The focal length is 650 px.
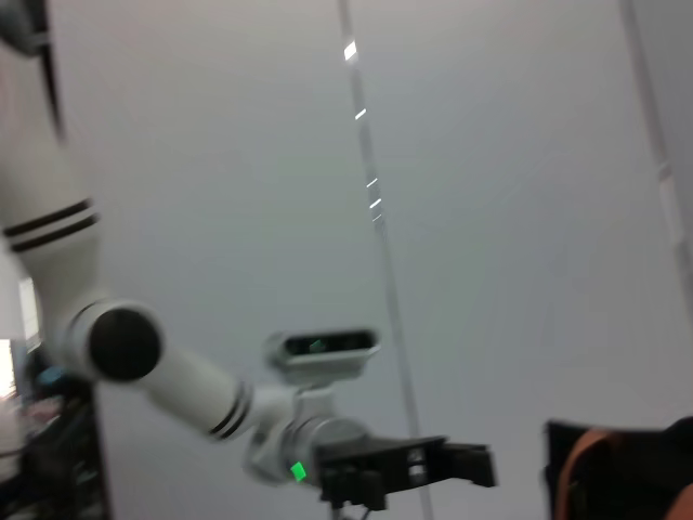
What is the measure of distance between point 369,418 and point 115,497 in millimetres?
340

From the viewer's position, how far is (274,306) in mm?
884

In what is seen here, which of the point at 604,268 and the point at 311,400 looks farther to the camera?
the point at 604,268

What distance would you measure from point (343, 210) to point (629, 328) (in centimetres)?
42.7

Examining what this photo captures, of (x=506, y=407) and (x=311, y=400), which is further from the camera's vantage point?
(x=506, y=407)

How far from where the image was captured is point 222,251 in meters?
0.885

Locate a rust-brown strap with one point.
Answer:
[566,476]

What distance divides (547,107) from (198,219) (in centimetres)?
51.5

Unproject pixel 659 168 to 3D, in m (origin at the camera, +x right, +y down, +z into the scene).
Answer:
(0.436, -0.132, 0.943)

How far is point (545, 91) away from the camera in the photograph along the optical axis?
0.945 metres

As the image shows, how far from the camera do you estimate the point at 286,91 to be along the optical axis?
91.5 centimetres

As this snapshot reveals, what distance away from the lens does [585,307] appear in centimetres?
91.2

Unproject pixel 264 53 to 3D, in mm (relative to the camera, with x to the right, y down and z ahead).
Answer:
(-124, -290, 919)

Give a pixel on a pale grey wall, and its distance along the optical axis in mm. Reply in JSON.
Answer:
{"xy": [509, 217], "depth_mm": 918}

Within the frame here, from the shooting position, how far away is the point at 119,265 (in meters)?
0.871

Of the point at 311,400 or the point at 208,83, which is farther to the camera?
the point at 208,83

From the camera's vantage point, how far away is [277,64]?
919 mm

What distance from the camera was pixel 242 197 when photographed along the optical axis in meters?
0.894

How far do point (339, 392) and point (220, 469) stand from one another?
18.1cm
